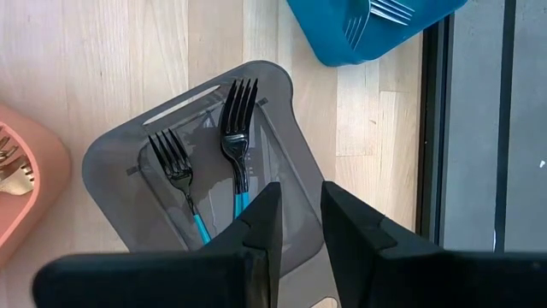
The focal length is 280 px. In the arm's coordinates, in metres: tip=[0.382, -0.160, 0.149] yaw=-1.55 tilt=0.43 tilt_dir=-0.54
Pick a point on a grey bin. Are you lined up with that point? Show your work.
Grey bin: at (205, 162)
Where the gripper would land: (245, 173)
Error right in the image: about -0.035 m
Error up in the image: about 0.009 m
Image right, in the arm's axes = (cos(yaw), sin(yaw)) = (cos(-1.55), sin(-1.55)) = (0.021, -1.000)
Image up, in the arm's axes = (-sin(yaw), cos(yaw)) = (1.000, 0.021)
Move = error right * image right + error up * image up = -0.035 * (0.021, -1.000) + 0.009 * (1.000, 0.021) = (0.008, 0.035) m
New position = tip + move = (0.382, -0.160) + (0.008, 0.035) = (0.390, -0.125) m
Length of the move = sqrt(0.008^2 + 0.035^2) = 0.036 m
Lined up (within 0.02 m)? 0.036 >= 0.02, so no
